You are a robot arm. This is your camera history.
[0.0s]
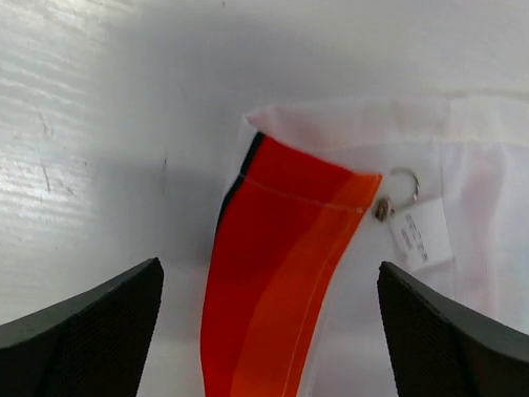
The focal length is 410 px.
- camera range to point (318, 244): 7.5 in
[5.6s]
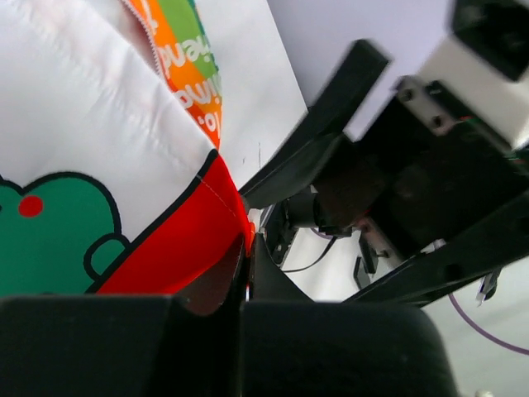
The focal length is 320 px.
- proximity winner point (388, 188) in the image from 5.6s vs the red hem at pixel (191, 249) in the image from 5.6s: The red hem at pixel (191, 249) in the image from 5.6s
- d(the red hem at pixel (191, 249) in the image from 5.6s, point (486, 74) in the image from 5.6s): 5.7 in
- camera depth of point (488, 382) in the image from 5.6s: 59.8 in
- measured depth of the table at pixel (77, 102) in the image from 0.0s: 6.3 in
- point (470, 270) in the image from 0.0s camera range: 8.9 in
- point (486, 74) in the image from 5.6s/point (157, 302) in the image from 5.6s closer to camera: Point (157, 302) in the image from 5.6s
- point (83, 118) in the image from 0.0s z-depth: 6.4 in
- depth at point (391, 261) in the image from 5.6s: 7.5 in
